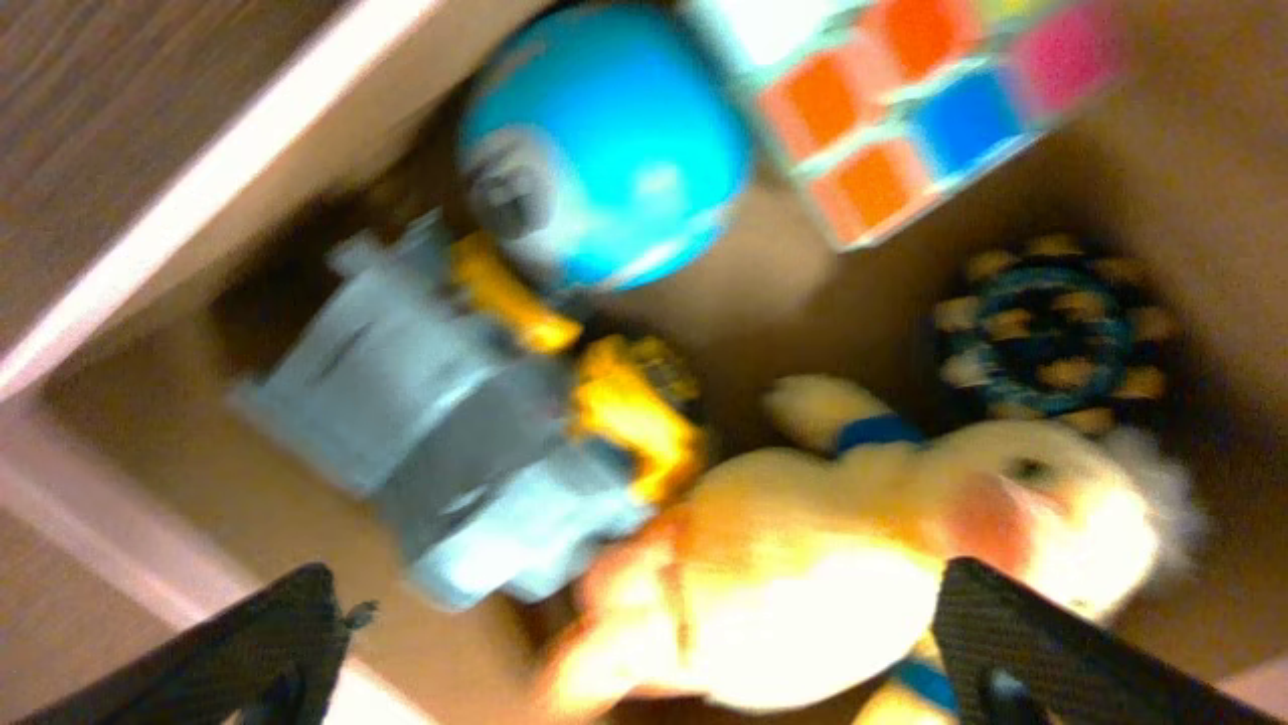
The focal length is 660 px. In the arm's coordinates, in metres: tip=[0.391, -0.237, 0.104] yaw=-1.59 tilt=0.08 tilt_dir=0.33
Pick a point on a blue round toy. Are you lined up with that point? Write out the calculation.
Blue round toy: at (606, 141)
Where the gripper would land: (654, 392)
Error right in the picture ≈ -0.009 m
Error up in the picture ≈ 0.060 m
Picture right, in the arm's axes = (cos(yaw), sin(yaw)) = (cos(-1.59), sin(-1.59)) = (-0.019, -1.000)
Picture up, in the arm's axes = (-sin(yaw), cos(yaw)) = (1.000, -0.019)
Move = error right * picture right + error up * picture up = -0.009 * (-0.019, -1.000) + 0.060 * (1.000, -0.019) = (0.060, 0.008) m
Goal = tip + move = (0.391, -0.237) + (0.060, 0.008) = (0.451, -0.229) m
Length of the move = sqrt(0.060^2 + 0.008^2) = 0.061 m
Lined up (within 0.02 m)? 0.061 >= 0.02, so no
